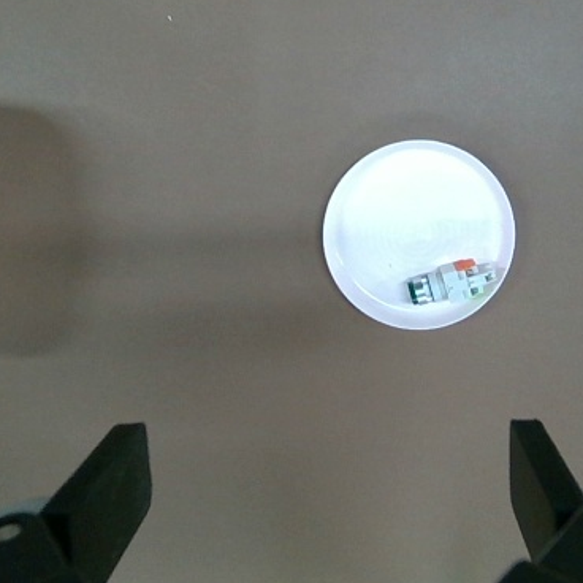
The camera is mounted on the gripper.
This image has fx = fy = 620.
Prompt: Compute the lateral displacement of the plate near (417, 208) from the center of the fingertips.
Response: 6.2 centimeters to the right.

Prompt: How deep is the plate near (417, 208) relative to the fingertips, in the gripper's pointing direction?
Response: About 44.2 centimeters.

